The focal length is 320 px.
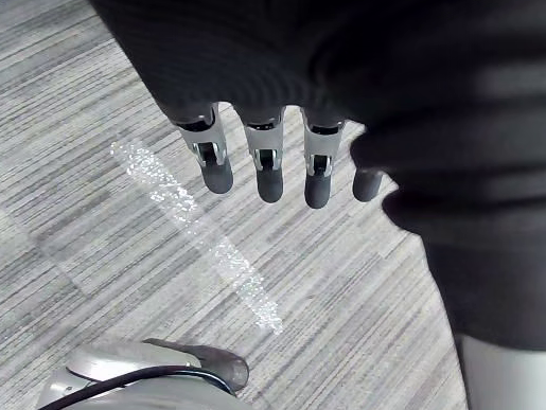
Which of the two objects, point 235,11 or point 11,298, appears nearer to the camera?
point 235,11

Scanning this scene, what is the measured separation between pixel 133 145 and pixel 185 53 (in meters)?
0.550

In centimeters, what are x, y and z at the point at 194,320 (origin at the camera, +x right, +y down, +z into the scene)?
(-13.5, 20.1, 56.1)

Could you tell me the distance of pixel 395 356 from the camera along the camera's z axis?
24.47 inches

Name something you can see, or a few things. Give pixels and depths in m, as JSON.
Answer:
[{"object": "floor", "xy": [60, 101], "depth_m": 0.582}]

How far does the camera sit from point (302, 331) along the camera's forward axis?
1.924 feet

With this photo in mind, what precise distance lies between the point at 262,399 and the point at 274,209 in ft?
1.144

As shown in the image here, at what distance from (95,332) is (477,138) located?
0.636 meters

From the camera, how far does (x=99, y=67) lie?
23.69 inches

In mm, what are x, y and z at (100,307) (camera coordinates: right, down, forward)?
(-285, 172, 556)

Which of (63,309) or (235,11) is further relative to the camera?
(63,309)

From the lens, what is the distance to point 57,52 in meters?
0.598

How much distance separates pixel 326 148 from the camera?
16.0cm

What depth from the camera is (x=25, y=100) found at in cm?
57.8

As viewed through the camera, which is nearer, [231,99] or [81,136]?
[231,99]

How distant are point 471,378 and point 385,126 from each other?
6.2 centimetres

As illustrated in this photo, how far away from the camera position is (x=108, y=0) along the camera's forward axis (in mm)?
72

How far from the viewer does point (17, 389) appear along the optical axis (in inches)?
20.52
